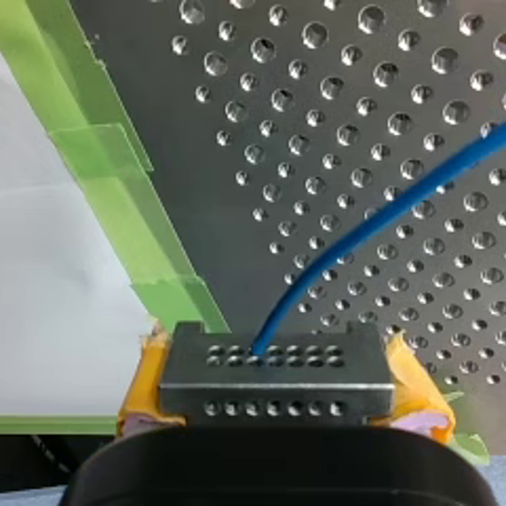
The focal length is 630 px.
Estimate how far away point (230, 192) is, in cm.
27.9
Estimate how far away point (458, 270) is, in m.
0.276
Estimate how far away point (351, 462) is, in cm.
8.4
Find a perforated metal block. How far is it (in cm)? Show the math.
Pixel: (319, 382)
Edges: (163, 373), (391, 376)
Span in pixels = √((391 − 163)² + (376 − 373)²) = 228 px
Physical span ≈ 3.8 cm
Distance from the camera = focal length × physical span ÷ span in pixels = 630 × 3.8 ÷ 228 = 10.5 cm
